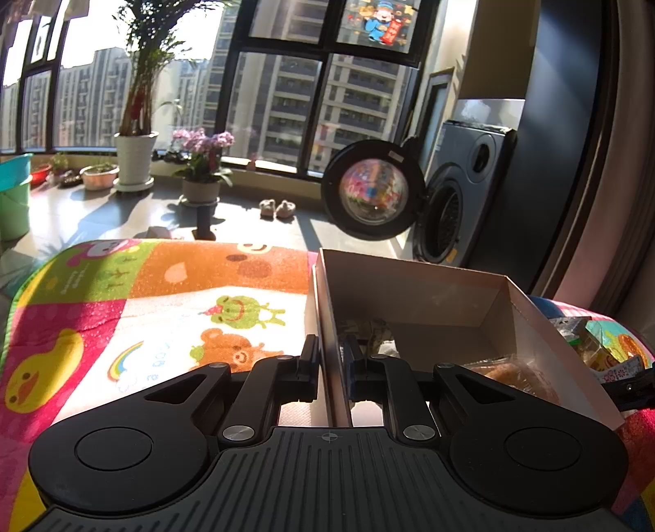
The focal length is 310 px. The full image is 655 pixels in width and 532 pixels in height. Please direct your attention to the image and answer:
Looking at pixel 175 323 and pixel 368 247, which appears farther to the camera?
pixel 368 247

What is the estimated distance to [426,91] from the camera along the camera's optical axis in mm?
1715

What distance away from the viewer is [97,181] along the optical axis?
1733mm

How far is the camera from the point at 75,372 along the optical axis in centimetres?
19.5

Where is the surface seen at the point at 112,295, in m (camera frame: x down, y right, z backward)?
(0.028, -0.242, -0.279)

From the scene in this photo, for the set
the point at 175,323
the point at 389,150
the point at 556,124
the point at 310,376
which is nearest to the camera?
the point at 310,376

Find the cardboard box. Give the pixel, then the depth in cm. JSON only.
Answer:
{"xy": [414, 286], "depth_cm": 26.3}

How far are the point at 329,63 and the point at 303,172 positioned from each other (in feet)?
2.80

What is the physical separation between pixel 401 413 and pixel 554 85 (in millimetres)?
944

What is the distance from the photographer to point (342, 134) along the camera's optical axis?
2.12 m

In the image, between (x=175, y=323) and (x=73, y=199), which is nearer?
(x=175, y=323)

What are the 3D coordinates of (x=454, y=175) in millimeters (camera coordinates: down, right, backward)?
(-384, 507, -1130)

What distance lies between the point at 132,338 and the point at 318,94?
6.973 feet

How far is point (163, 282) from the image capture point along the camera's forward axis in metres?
0.29

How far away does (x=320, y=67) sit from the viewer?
5.907 ft

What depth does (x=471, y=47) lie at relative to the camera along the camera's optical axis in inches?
43.10

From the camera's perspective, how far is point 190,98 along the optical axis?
1.90m

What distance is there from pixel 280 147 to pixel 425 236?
1.41m
